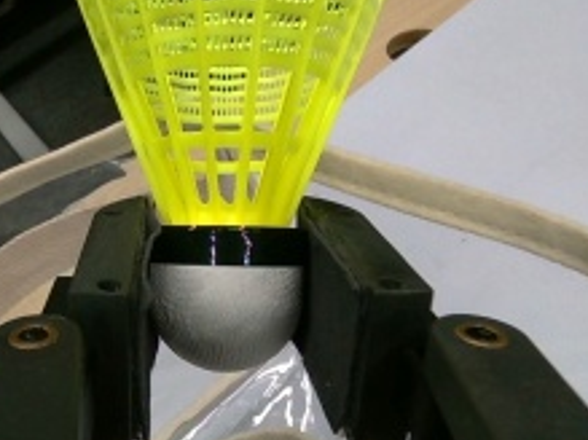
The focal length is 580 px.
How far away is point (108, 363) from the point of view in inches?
2.92

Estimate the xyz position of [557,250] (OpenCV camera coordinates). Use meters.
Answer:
(0.060, 0.008, 0.150)

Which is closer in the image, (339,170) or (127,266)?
(127,266)

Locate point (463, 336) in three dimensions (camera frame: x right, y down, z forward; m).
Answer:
(0.021, 0.015, 0.077)

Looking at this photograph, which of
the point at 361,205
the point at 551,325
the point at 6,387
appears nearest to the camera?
the point at 6,387

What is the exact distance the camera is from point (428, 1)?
0.549 metres

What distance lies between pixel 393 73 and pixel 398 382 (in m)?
0.421

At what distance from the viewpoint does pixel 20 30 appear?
1.692 m

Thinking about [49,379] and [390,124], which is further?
[390,124]

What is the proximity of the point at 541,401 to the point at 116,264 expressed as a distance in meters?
0.055

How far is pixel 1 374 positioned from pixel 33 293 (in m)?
0.177

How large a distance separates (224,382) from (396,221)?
15.1cm

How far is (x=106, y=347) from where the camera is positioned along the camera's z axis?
0.074m

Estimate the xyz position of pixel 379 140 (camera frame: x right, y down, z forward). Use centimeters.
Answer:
(5.8, -5.6, 43.4)

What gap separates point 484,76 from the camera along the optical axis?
46.5cm

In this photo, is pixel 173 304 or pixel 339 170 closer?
pixel 173 304

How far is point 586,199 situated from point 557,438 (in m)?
0.362

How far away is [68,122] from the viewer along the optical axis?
141.3 cm

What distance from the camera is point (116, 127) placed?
6.70 inches

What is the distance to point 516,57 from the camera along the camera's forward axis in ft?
1.555

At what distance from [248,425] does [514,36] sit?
36.3cm

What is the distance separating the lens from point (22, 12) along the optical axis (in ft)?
5.768

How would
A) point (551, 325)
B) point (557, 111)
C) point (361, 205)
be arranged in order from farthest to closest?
point (557, 111) → point (361, 205) → point (551, 325)
